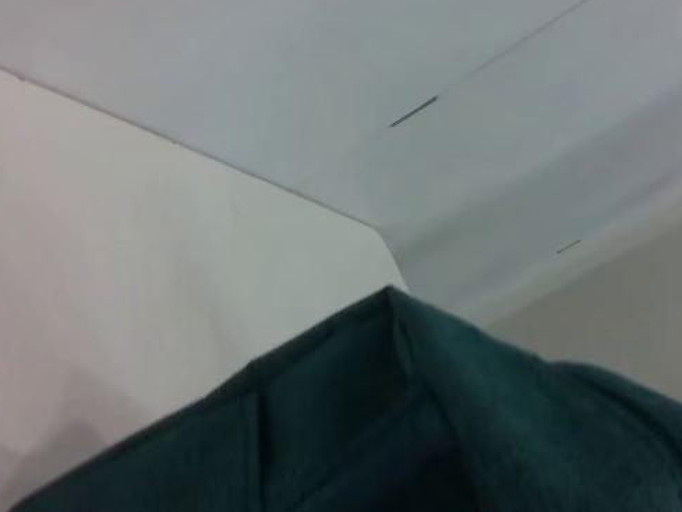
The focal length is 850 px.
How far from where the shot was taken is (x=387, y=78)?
1.954 ft

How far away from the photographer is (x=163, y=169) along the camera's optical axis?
0.53m

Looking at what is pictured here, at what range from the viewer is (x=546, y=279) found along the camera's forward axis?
148.8 centimetres

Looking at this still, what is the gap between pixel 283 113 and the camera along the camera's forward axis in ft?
1.91

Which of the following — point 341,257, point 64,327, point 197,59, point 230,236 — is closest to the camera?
point 64,327

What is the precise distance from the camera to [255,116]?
56.8cm

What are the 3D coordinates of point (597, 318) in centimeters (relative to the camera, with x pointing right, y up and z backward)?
(47.3, -11.6, -155.6)

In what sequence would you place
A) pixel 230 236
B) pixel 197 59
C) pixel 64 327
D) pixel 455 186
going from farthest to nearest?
pixel 455 186, pixel 230 236, pixel 197 59, pixel 64 327

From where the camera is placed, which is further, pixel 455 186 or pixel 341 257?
pixel 455 186

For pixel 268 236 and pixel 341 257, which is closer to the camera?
pixel 268 236

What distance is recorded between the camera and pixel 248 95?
1.773ft

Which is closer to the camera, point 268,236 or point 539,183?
point 268,236

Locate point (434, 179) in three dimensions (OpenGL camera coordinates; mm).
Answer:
(90, 74, -818)

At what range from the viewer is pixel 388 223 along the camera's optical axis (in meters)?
0.88

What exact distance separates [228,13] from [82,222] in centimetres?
13.5

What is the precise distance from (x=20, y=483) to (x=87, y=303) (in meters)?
0.10

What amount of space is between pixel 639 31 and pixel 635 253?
2.981ft

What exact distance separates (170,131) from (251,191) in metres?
0.10

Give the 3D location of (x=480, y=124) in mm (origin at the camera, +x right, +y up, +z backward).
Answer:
(122, 115, -740)

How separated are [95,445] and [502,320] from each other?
132.0cm

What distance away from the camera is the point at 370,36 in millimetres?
536

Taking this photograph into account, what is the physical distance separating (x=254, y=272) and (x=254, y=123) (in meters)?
0.10

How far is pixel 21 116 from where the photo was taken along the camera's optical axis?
1.395ft
